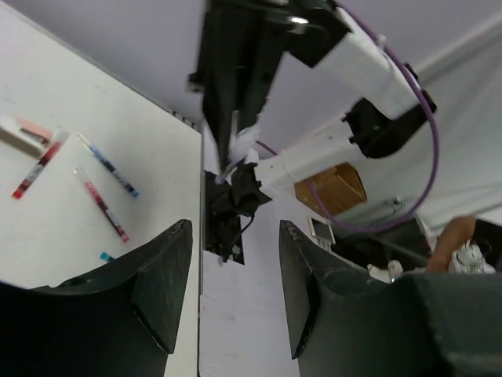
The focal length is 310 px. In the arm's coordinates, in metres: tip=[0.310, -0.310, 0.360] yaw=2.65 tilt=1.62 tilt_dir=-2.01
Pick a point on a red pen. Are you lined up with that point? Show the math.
Red pen: pixel (44, 160)
Going straight down, the gripper lands at: (8, 359)
Gap right in the picture ≈ -0.078 m (as if seen from straight overhead; perspective puts the point's pixel right of the landing spot)
Gap up in the picture ≈ 0.247 m
Picture right, in the arm's axes = (cos(yaw), sin(yaw)) = (cos(2.65), sin(2.65)) = (-0.882, 0.472)
Picture up, in the arm's axes = (-sin(yaw), cos(yaw)) = (-0.472, -0.882)
Move = gap right × picture right + gap up × picture up = -0.078 × (-0.882, 0.472) + 0.247 × (-0.472, -0.882) = (-0.048, -0.255) m
Goal = tip + move = (0.310, -0.310) + (-0.048, -0.255) = (0.262, -0.565) m
Length of the move = √((-0.048)² + (-0.255)²) = 0.259 m
Lined up (within 0.02 m)? 0.259 ≥ 0.02, so no
